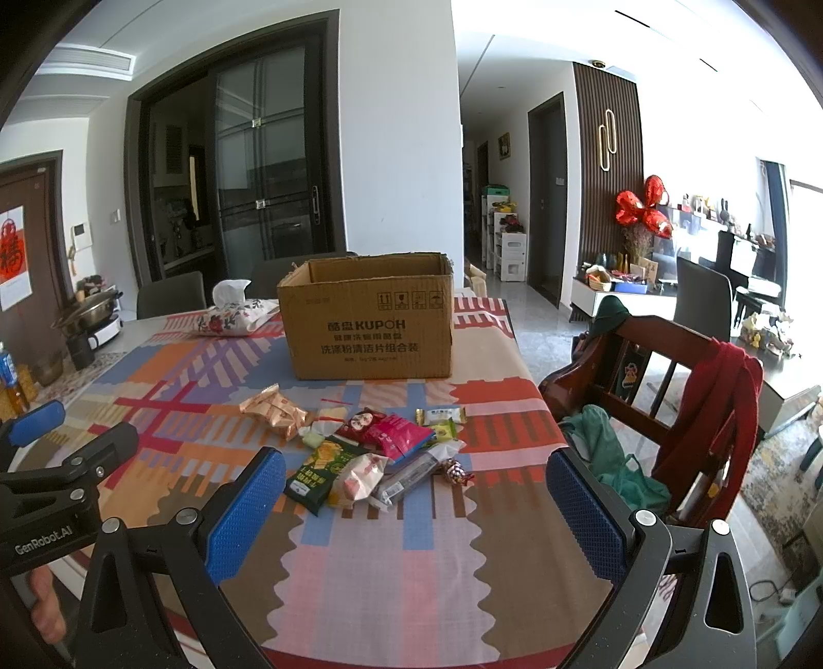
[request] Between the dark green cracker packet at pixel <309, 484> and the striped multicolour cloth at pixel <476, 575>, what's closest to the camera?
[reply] the striped multicolour cloth
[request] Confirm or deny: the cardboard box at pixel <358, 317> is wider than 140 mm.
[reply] yep
